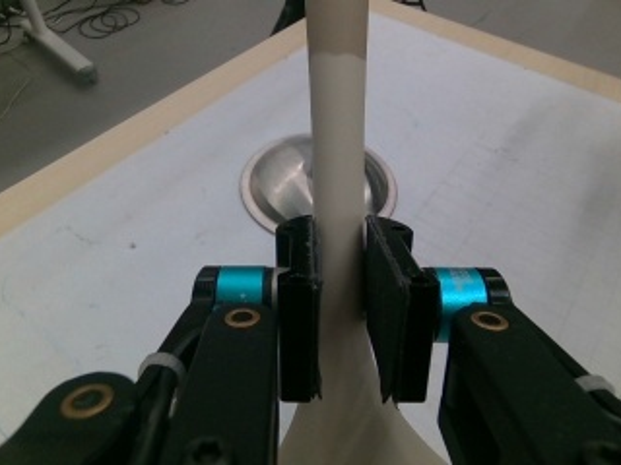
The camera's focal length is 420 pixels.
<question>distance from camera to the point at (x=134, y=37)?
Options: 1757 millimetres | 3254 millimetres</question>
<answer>1757 millimetres</answer>
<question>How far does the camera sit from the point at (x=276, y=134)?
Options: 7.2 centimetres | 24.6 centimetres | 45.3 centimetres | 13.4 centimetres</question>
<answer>45.3 centimetres</answer>
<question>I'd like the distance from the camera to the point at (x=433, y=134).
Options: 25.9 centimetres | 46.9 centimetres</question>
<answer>46.9 centimetres</answer>
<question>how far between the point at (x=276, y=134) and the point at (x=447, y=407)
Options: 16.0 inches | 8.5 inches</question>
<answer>16.0 inches</answer>
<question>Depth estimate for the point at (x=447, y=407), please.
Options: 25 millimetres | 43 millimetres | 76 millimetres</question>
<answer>76 millimetres</answer>
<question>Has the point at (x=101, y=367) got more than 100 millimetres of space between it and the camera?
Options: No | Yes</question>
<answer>Yes</answer>
